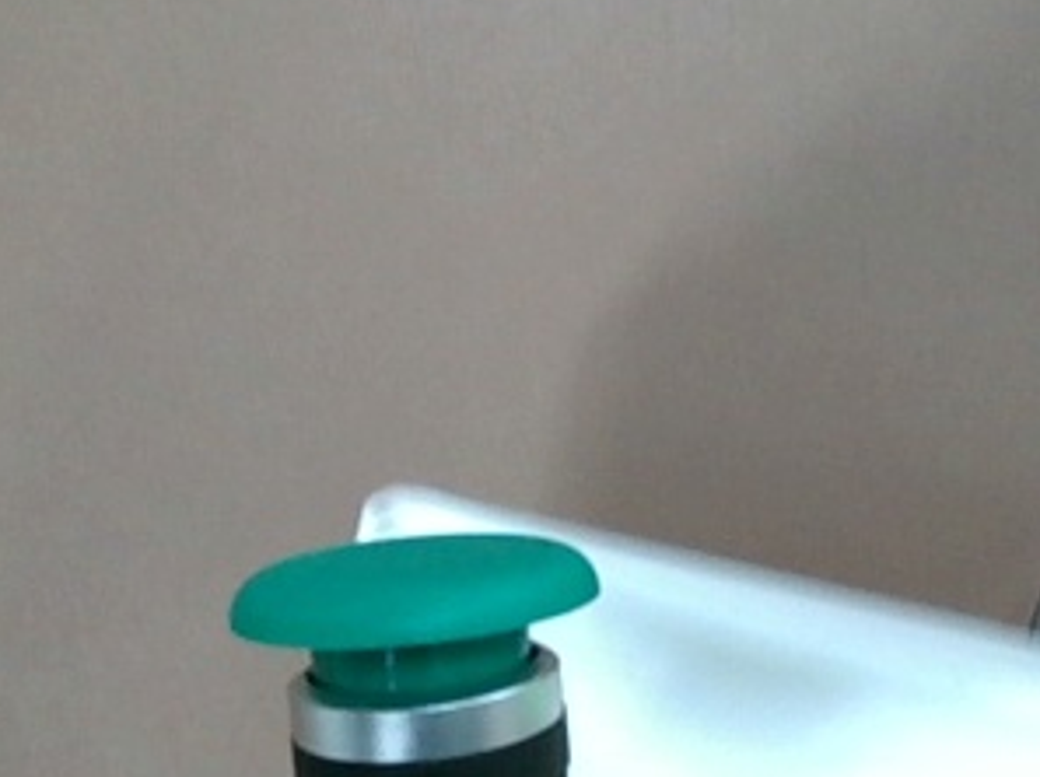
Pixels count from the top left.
Prompt: Measure the green cap for me, longest side. Round it.
Response: My estimate is 4 centimeters.

Prompt: Please tell me the depth of the green cap as seen from the camera. Round it.
Response: The depth is 14 centimeters.

